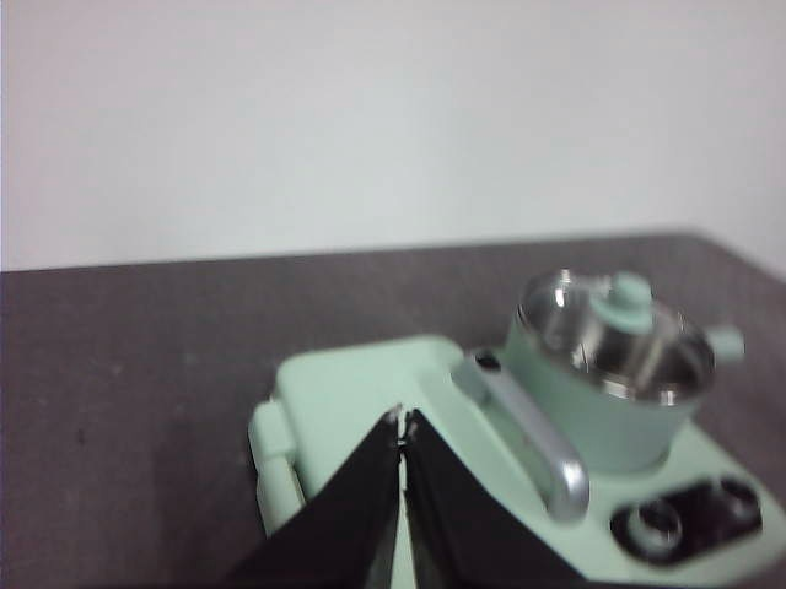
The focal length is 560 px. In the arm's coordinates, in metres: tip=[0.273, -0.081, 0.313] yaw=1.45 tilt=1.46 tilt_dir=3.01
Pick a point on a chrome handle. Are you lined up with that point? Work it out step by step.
Chrome handle: pixel (482, 377)
Spot straight below the gripper: below the picture
Gap right in the picture ≈ 0.076 m
Gap up in the picture ≈ 0.233 m
Picture right, in the arm's axes = (cos(yaw), sin(yaw)) = (cos(1.45), sin(1.45)) = (0.121, 0.993)
Picture up, in the arm's axes = (-sin(yaw), cos(yaw)) = (-0.993, 0.121)
Move = gap right * picture right + gap up * picture up = 0.076 * (0.121, 0.993) + 0.233 * (-0.993, 0.121) = (-0.222, 0.104) m
Goal = tip + move = (0.273, -0.081) + (-0.222, 0.104) = (0.051, 0.023) m
Distance to move = sqrt((-0.222)^2 + 0.104^2) = 0.245 m
Lined up (within 0.02 m)? 0.245 >= 0.02, so no
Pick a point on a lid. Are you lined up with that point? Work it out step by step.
Lid: pixel (623, 322)
Spot straight below the gripper: below the picture
Gap right in the picture ≈ 0.181 m
Gap up in the picture ≈ 0.265 m
Picture right, in the arm's axes = (cos(yaw), sin(yaw)) = (cos(1.45), sin(1.45)) = (0.121, 0.993)
Picture up, in the arm's axes = (-sin(yaw), cos(yaw)) = (-0.993, 0.121)
Move = gap right * picture right + gap up * picture up = 0.181 * (0.121, 0.993) + 0.265 * (-0.993, 0.121) = (-0.241, 0.212) m
Goal = tip + move = (0.273, -0.081) + (-0.241, 0.212) = (0.032, 0.131) m
Distance to move = sqrt((-0.241)^2 + 0.212^2) = 0.321 m
Lined up (within 0.02 m)? 0.321 >= 0.02, so no
